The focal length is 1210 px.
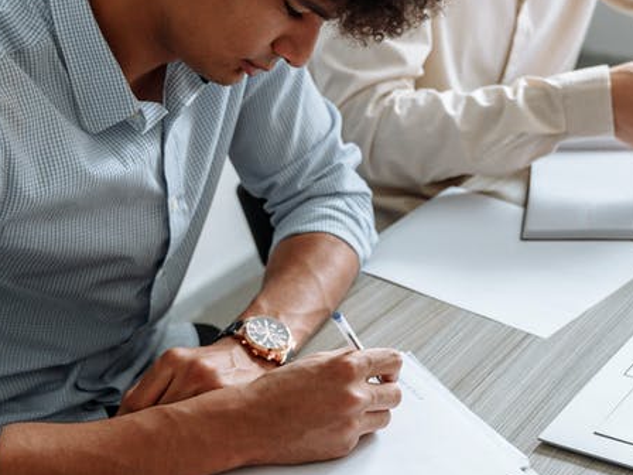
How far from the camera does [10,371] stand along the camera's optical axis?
1314mm

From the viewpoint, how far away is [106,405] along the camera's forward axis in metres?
1.39

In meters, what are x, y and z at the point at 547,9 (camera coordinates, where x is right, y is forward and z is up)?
(0.37, 1.91, 0.37)

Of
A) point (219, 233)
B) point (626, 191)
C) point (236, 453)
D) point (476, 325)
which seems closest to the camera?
point (236, 453)

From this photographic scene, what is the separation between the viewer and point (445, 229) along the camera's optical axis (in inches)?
56.3

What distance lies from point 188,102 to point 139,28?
0.42 ft

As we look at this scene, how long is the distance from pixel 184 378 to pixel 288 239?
1.02 ft

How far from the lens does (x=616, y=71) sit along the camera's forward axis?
1.50 metres

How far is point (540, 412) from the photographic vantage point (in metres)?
1.09

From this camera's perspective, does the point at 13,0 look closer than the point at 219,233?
Yes

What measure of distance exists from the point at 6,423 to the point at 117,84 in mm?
384

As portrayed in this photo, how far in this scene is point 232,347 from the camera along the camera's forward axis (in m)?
1.20

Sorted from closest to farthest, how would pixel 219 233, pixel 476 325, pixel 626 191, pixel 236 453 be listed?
pixel 236 453 → pixel 476 325 → pixel 626 191 → pixel 219 233

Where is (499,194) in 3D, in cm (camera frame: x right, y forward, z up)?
(23, 150, 5)

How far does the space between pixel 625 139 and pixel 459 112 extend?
0.21 meters

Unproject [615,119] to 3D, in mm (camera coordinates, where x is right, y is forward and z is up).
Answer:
(374, 1490, 149)

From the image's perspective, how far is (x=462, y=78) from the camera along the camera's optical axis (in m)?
1.85

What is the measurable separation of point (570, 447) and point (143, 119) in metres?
0.53

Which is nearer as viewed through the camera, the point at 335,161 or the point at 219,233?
the point at 335,161

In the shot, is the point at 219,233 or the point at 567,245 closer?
the point at 567,245

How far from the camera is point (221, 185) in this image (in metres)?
2.75

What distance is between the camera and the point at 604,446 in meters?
1.02

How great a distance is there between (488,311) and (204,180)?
368mm
